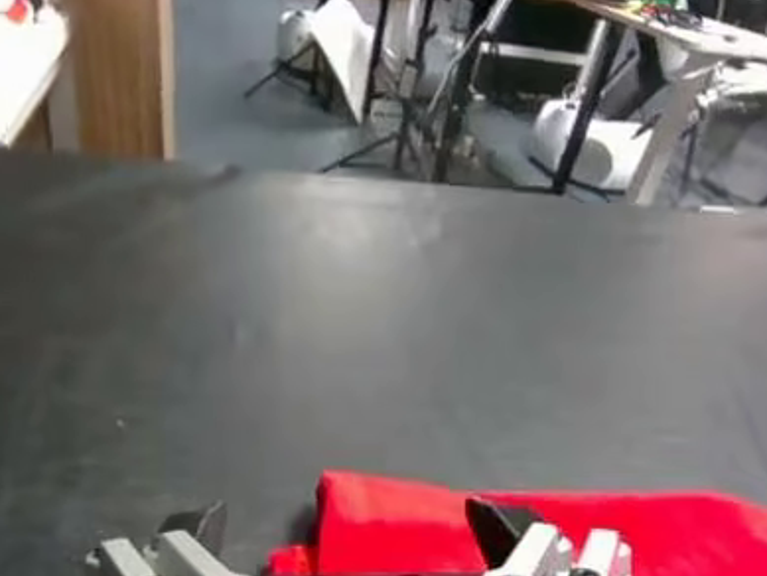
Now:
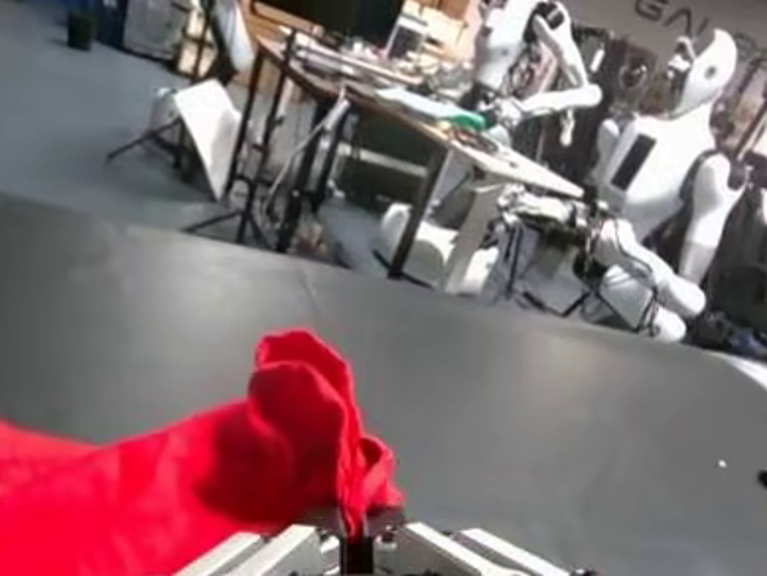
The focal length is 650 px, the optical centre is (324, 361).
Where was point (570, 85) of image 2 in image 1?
out of view
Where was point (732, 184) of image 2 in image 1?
out of view
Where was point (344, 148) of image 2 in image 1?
[484, 46]
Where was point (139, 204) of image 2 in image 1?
[286, 140]
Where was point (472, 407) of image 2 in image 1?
out of view
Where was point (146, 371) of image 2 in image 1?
[558, 356]
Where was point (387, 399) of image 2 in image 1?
out of view
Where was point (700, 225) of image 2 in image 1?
out of view
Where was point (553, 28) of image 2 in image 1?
out of view
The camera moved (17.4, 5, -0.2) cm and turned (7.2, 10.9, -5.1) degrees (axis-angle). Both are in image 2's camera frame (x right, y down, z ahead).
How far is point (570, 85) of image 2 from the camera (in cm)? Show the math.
Same point in image 1: out of view, so can't triangulate
Estimated depth ≈ 265.1 cm
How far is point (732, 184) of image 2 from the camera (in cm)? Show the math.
Same point in image 1: out of view, so can't triangulate
Estimated depth ≈ 164.9 cm
